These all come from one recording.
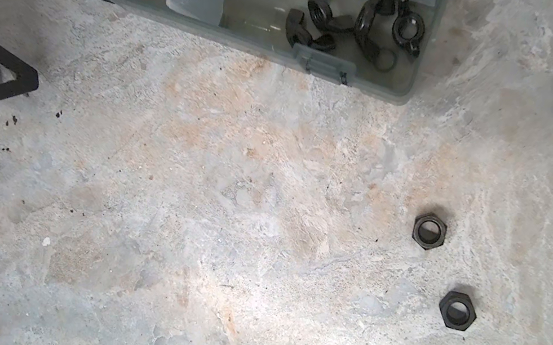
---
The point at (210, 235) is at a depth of 30.2 cm.
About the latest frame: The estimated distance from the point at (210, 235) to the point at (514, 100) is 23.3 cm.
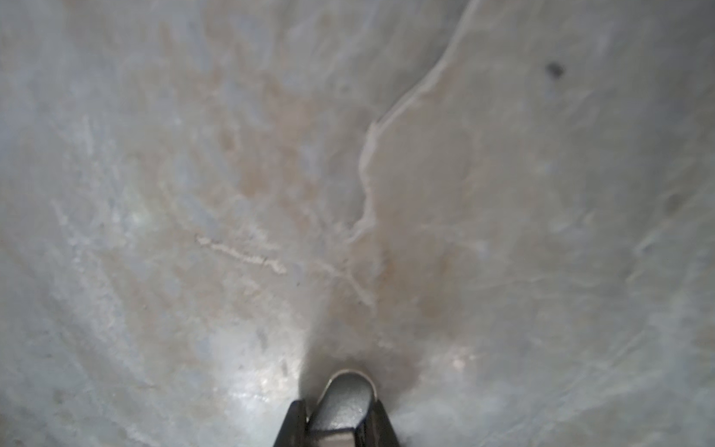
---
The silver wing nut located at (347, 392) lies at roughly 8.6 cm from the camera.
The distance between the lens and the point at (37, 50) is 7.2 cm.
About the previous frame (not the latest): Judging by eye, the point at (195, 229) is 30.7 cm from the camera.
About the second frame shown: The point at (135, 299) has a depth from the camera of 8.9 cm.
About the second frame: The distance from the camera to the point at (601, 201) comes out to 7.2 cm.
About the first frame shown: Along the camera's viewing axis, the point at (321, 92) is 27.3 cm out.
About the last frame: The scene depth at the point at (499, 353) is 8.4 cm.
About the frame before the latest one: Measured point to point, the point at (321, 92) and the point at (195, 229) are 13.8 cm apart.
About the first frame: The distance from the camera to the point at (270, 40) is 28.2 cm.
